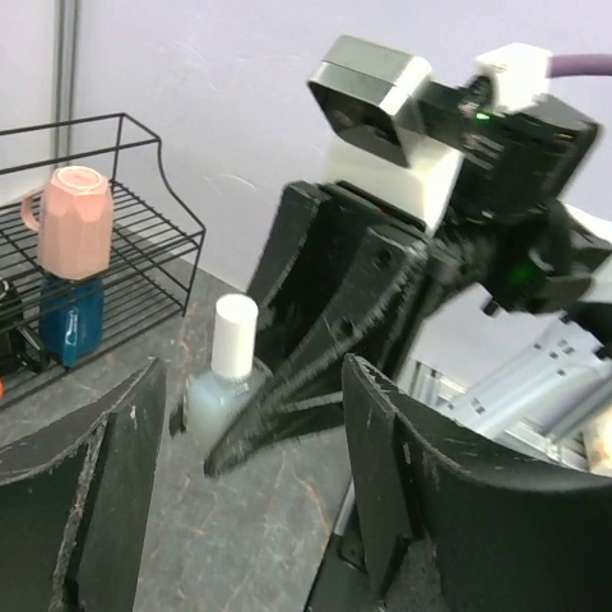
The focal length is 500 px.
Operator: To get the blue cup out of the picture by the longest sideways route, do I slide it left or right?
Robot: Right.
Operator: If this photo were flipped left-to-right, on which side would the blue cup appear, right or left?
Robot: Right.
